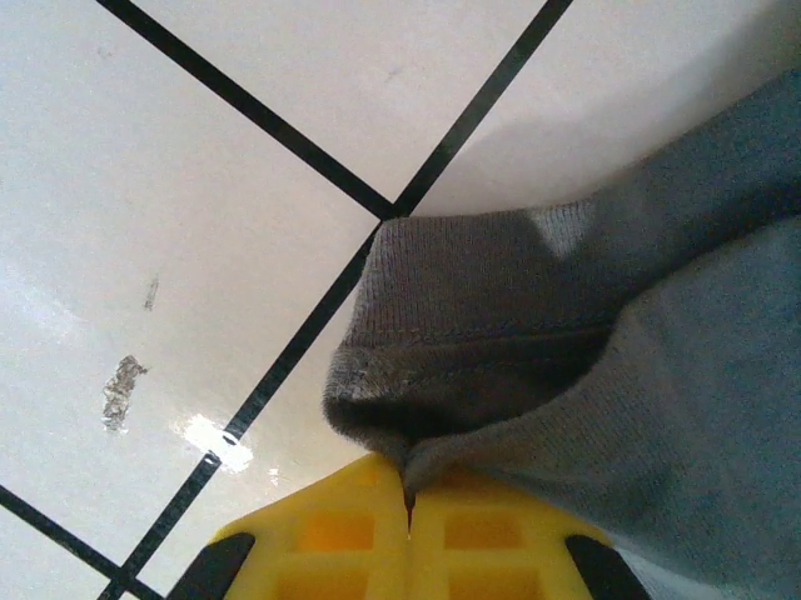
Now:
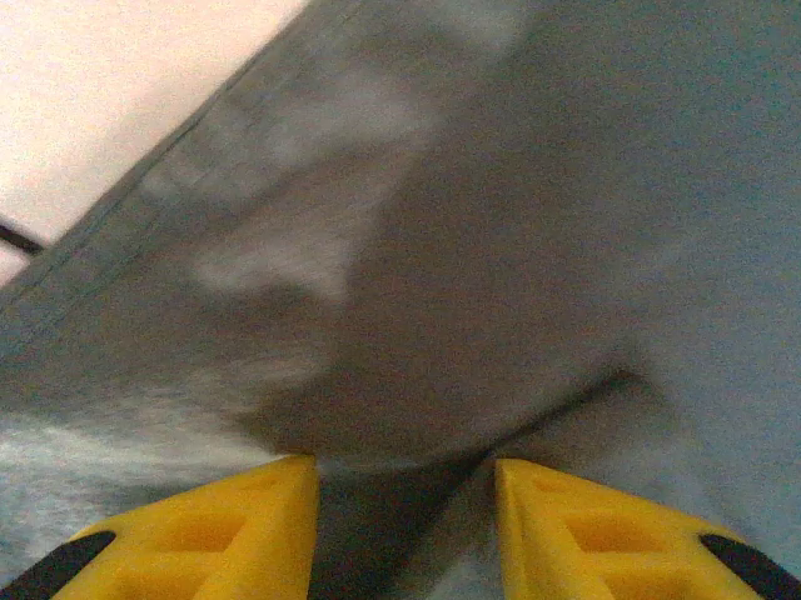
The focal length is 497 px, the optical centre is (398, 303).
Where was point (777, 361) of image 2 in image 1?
out of view
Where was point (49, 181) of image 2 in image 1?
out of view
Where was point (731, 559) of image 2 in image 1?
on the gripper
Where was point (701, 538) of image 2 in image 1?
on the gripper
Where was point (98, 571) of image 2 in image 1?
on the gripper
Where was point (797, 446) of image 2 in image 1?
out of view
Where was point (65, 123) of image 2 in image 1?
out of view
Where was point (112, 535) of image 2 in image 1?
on the gripper
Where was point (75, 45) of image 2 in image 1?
out of view
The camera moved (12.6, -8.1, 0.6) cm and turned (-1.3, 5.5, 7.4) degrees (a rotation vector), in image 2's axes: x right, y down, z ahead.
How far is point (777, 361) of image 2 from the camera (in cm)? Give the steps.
Match in image 1: out of view, so can't triangulate
Depth by eye ~ 10.4 cm
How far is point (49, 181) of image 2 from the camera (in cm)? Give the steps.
Match in image 1: out of view, so can't triangulate
Depth by eye ~ 8.6 cm
